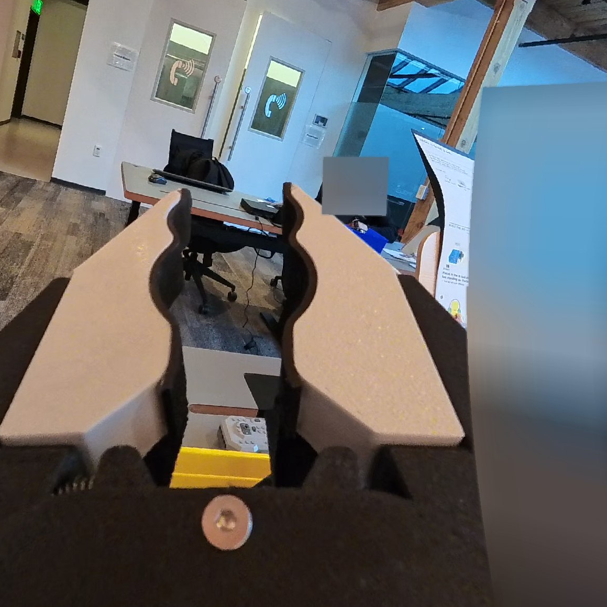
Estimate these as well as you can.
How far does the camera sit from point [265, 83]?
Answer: 432.3 centimeters.
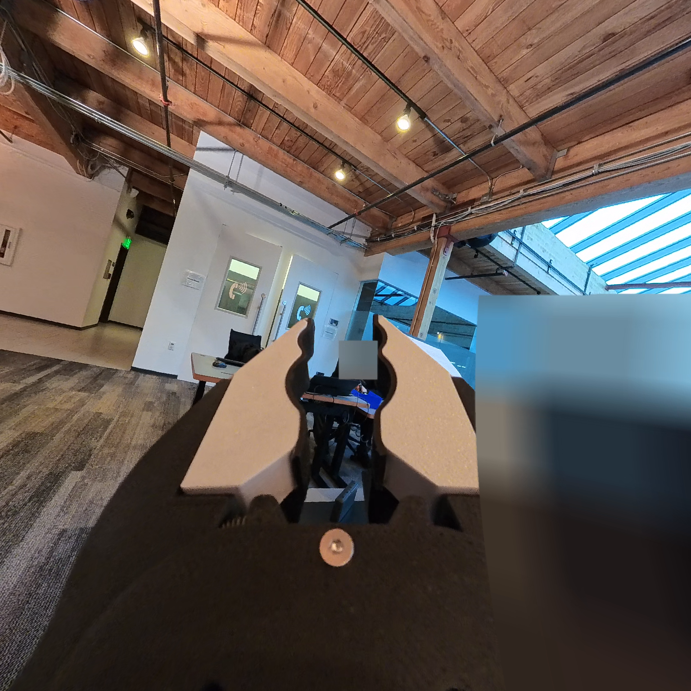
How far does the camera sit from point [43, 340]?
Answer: 417.7 centimeters.
